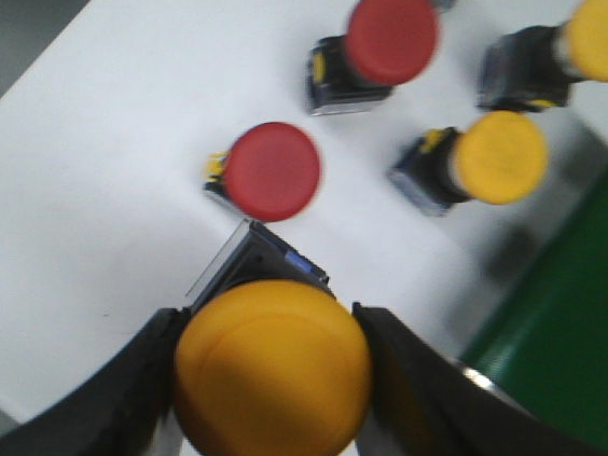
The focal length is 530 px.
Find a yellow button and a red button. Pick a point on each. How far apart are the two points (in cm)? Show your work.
Yellow button: at (273, 359), depth ≈ 9.8 cm
Red button: at (271, 176), depth ≈ 19.6 cm
Difference in the image plane ≈ 4.2 cm
Depth difference = 19.6 - 9.8 = 9.8 cm
Straight-line distance = √(difference in the image plane² + depth difference²) = √(4.2² + 9.8²) = 10.7 cm
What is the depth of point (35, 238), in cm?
25.5
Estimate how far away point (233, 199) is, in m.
0.196
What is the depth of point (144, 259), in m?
0.263
